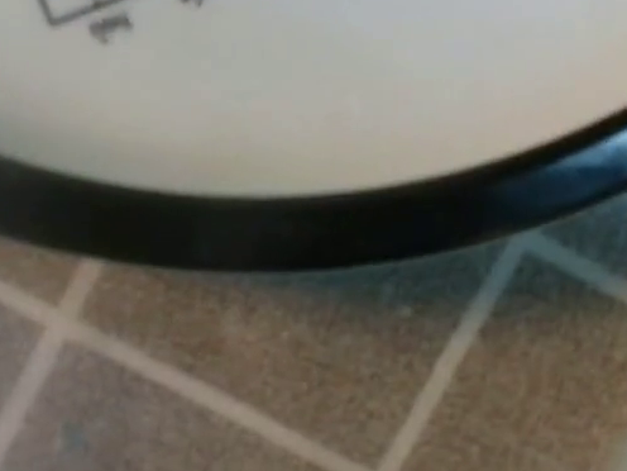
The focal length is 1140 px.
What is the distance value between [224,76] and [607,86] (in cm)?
4.4

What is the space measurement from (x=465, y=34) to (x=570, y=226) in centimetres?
3.1

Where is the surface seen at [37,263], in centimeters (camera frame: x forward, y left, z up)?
(14.8, 3.6, -0.4)

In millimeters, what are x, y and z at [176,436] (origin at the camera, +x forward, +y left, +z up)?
(153, 18, -27)

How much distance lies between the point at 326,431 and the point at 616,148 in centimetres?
5.5

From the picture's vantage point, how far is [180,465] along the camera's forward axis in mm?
153

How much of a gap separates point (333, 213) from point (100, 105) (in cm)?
3.1

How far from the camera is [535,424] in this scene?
0.508 feet

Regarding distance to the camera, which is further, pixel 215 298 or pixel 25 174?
pixel 215 298

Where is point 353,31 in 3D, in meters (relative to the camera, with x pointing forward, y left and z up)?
(0.137, -0.005, 0.024)

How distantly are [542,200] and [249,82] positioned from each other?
3.7 cm

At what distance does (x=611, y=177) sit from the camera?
4.96 inches

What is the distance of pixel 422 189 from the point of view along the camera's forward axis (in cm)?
12.6

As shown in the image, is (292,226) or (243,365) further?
(243,365)

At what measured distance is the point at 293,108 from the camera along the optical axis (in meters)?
0.14

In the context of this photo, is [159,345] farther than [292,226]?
Yes

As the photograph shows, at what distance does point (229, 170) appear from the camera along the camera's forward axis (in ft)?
0.42

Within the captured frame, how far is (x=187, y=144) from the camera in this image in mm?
131

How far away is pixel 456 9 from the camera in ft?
0.45

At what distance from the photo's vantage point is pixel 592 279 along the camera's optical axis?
15.2 centimetres
